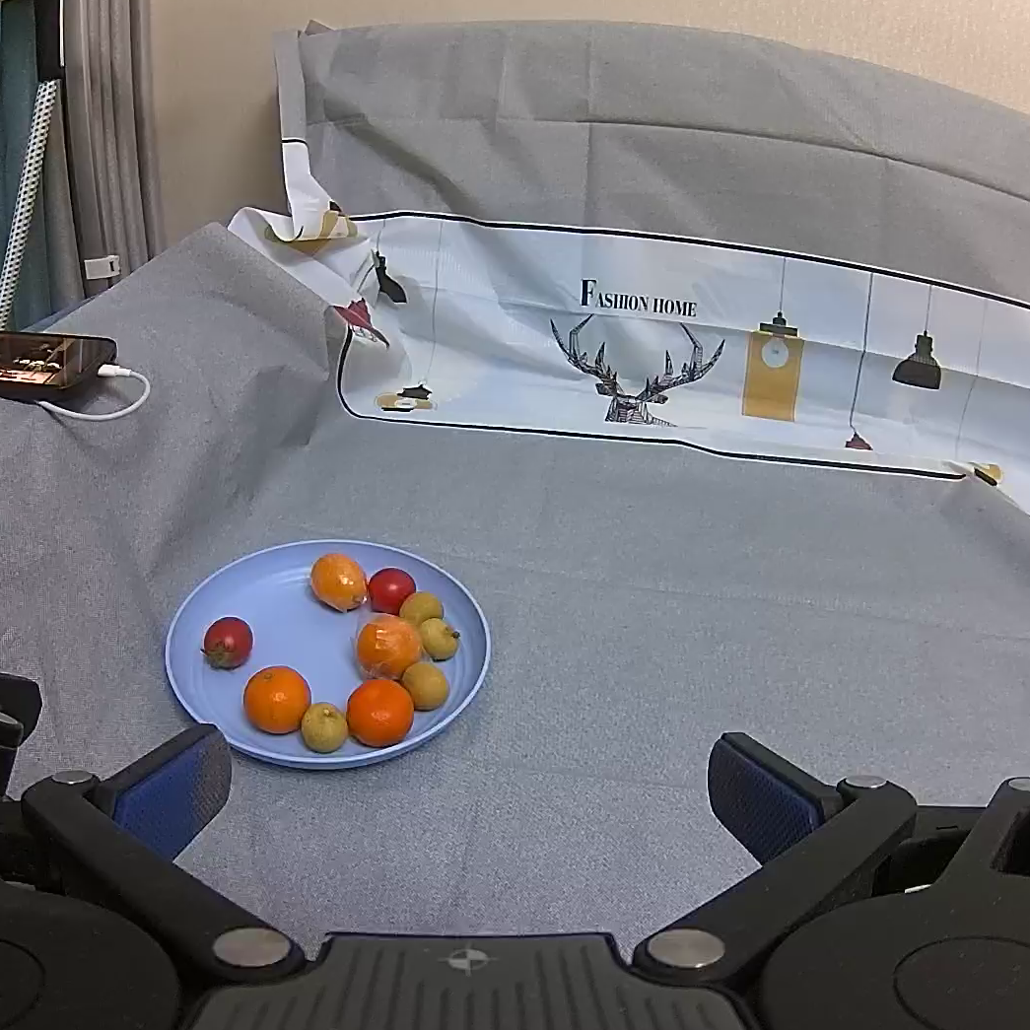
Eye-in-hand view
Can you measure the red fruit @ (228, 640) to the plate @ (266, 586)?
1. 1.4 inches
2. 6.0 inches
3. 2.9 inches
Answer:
3
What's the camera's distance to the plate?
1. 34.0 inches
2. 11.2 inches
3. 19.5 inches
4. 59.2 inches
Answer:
3
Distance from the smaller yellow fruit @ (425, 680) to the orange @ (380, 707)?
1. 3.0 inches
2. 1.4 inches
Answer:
2
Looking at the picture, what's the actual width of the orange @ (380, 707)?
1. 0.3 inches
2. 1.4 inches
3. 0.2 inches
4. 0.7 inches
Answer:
2
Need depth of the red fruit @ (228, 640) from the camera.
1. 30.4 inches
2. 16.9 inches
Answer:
2
